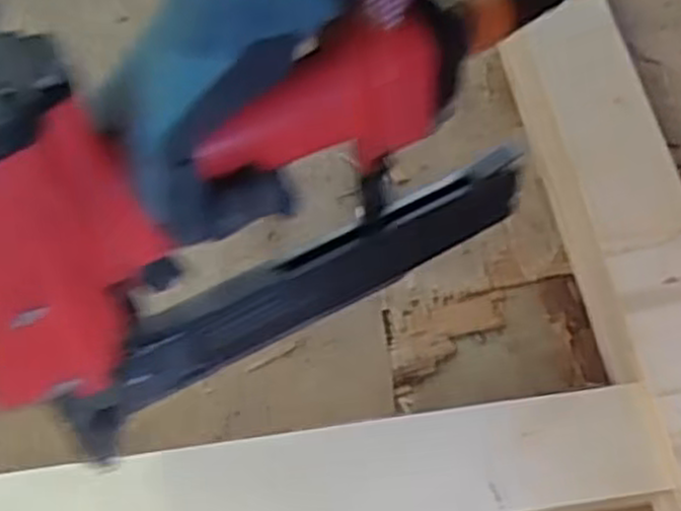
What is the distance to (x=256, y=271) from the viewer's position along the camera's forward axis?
1.391 ft

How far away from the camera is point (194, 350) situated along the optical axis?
41.5 cm

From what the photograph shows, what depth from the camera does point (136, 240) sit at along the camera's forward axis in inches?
13.32

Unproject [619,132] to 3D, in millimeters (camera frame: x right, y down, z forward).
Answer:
(199, -85, 600)

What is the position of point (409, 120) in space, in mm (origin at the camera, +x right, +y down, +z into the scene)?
(30, -60, 373)

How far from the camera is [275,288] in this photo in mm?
427

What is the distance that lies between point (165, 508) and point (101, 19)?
45.4 centimetres

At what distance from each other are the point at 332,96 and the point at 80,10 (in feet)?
1.49

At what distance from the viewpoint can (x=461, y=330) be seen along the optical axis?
22.99 inches

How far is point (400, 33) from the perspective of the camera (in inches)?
13.58

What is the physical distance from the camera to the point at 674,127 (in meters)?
0.71

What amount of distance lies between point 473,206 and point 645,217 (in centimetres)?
15.6

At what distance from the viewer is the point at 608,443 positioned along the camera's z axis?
48.6cm

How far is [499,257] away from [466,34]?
26.3 centimetres

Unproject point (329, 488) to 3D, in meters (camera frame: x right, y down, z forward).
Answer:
(-0.007, 0.144, 0.470)

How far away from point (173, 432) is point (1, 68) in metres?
0.31

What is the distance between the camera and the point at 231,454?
0.47m
